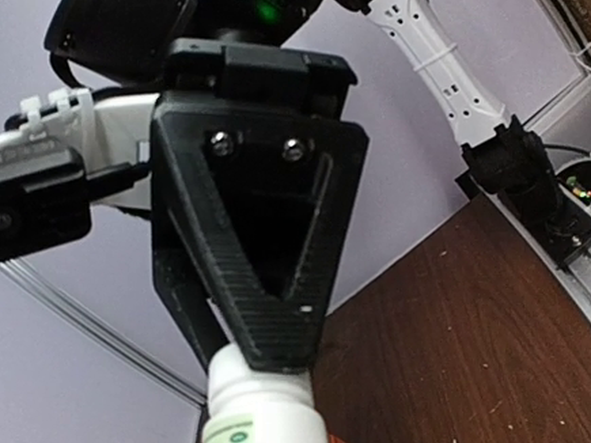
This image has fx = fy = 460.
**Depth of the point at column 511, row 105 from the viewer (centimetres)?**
69.4 cm

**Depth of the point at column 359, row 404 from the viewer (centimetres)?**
56.8 cm

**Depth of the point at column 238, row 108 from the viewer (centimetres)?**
13.5 cm

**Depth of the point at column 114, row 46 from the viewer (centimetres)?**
18.9 cm

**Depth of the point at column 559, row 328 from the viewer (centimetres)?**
41.5 cm

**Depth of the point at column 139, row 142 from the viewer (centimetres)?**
16.0 cm

